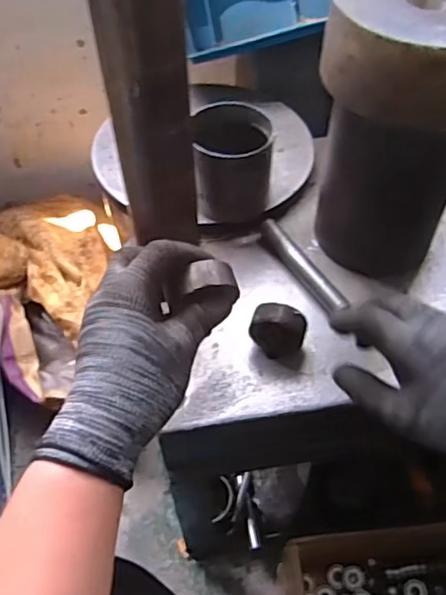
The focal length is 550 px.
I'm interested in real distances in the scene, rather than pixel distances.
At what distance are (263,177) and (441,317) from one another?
0.264 m

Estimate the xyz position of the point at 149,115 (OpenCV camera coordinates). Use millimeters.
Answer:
(-54, -137, 422)

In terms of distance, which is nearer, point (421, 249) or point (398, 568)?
point (421, 249)

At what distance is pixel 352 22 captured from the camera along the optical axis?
0.403 meters

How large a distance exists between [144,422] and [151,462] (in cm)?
57.2

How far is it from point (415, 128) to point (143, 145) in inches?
8.80

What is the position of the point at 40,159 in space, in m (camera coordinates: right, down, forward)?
(-0.361, -0.273, 1.129)

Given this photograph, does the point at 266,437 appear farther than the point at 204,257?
Yes

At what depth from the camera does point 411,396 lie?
36.9 cm

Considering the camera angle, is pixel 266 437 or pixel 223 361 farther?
pixel 266 437

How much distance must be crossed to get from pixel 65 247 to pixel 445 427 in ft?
2.620

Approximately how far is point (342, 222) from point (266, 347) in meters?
0.148

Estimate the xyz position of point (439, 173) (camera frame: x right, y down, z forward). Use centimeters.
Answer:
(20.5, -11.7, 51.1)

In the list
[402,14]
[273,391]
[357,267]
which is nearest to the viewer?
[402,14]

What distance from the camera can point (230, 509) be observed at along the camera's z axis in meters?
0.772

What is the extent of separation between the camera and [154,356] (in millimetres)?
339

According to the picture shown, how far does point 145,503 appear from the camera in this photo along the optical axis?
2.819ft

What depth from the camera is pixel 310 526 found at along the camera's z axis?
0.809 m

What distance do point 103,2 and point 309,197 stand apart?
13.56 inches

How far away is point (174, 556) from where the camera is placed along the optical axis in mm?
821

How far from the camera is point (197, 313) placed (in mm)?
378

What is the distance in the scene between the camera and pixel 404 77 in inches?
15.99

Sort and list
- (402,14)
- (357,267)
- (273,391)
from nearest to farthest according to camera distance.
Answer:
1. (402,14)
2. (273,391)
3. (357,267)
